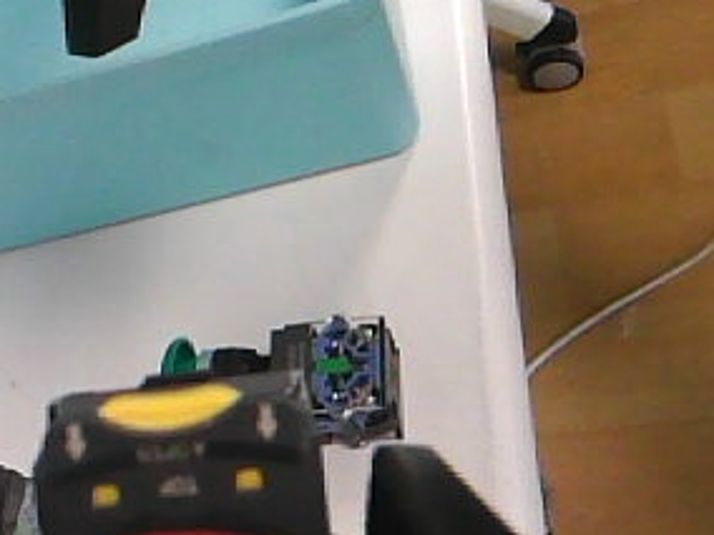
Out of point (147,521) and point (164,114), closest to the camera is point (147,521).
The camera sees point (277,252) at a depth of 0.46 meters.
Measured from the camera, the farther of point (627,440) and point (365,267) is point (627,440).
